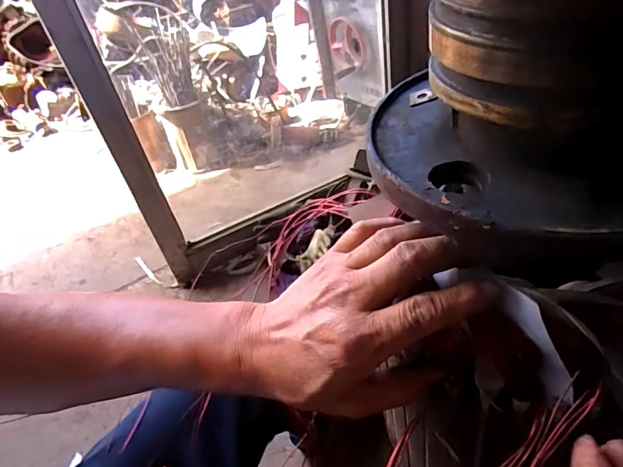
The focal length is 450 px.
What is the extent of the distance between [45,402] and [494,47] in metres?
0.36

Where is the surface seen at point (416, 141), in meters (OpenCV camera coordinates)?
(0.065, -0.056, 0.270)

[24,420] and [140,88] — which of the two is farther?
[140,88]

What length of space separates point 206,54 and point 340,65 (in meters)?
0.50

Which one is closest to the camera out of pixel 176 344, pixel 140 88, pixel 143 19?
pixel 176 344

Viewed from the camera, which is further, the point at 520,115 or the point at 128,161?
the point at 128,161

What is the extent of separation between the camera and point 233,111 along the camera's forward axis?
1698 mm

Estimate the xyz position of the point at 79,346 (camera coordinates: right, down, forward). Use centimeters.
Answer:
(-15.2, 7.5, 31.3)

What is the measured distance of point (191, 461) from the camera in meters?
0.44

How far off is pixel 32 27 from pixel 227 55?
3.735 feet

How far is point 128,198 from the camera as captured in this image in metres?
2.27

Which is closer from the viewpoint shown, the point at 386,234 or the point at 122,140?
the point at 386,234

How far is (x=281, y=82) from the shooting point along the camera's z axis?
1857 millimetres

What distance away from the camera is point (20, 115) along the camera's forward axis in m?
2.22

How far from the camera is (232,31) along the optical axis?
210.0 cm

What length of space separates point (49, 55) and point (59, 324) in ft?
8.01

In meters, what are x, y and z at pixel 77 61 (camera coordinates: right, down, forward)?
(-0.429, -0.319, 0.876)

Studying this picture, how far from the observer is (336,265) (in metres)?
0.27

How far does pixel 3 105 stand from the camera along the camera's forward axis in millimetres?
2265

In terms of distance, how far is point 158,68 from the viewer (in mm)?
1625

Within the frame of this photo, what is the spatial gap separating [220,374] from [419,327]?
128mm

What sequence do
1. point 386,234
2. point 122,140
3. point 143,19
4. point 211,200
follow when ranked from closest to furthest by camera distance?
point 386,234 < point 122,140 < point 211,200 < point 143,19

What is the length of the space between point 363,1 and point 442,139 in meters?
1.25
